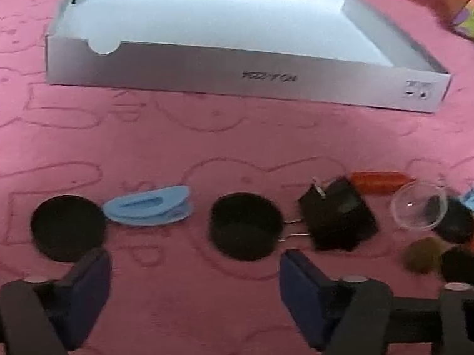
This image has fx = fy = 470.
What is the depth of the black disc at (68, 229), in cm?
20.7
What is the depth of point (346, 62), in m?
0.311
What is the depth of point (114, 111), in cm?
28.5
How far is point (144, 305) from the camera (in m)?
0.178
